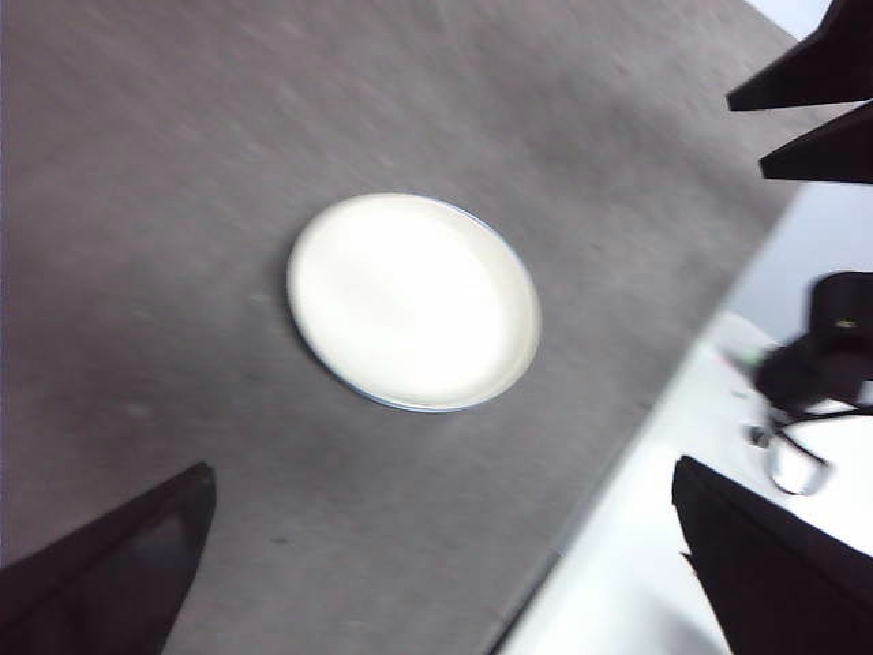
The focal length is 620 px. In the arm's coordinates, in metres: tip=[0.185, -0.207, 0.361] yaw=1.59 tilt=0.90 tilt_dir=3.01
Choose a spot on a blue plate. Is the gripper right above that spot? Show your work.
Blue plate: at (412, 403)
Where the gripper would land: (355, 628)
Offset right in the picture ≈ 0.031 m
Offset up in the picture ≈ 0.155 m
Picture right, in the arm's axes = (cos(yaw), sin(yaw)) = (cos(1.59), sin(1.59)) = (-0.019, 1.000)
Picture up, in the arm's axes = (-sin(yaw), cos(yaw)) = (-1.000, -0.019)
Move = offset right × picture right + offset up × picture up = 0.031 × (-0.019, 1.000) + 0.155 × (-1.000, -0.019) = (-0.156, 0.028) m
Target = tip + move = (0.185, -0.207) + (-0.156, 0.028) = (0.029, -0.179) m
Distance to move = √((-0.156)² + 0.028²) = 0.158 m
Lined up (within 0.02 m)? 0.158 ≥ 0.02, so no
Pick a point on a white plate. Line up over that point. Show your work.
White plate: at (412, 302)
Where the gripper would land: (355, 628)
Offset right in the picture ≈ 0.029 m
Offset up in the picture ≈ 0.246 m
Picture right, in the arm's axes = (cos(yaw), sin(yaw)) = (cos(1.59), sin(1.59)) = (-0.019, 1.000)
Picture up, in the arm's axes = (-sin(yaw), cos(yaw)) = (-1.000, -0.019)
Move = offset right × picture right + offset up × picture up = 0.029 × (-0.019, 1.000) + 0.246 × (-1.000, -0.019) = (-0.247, 0.024) m
Target = tip + move = (0.185, -0.207) + (-0.247, 0.024) = (-0.062, -0.183) m
Distance to move = √((-0.247)² + 0.024²) = 0.248 m
Lined up to begin with (within 0.02 m)? 0.248 ≥ 0.02, so no
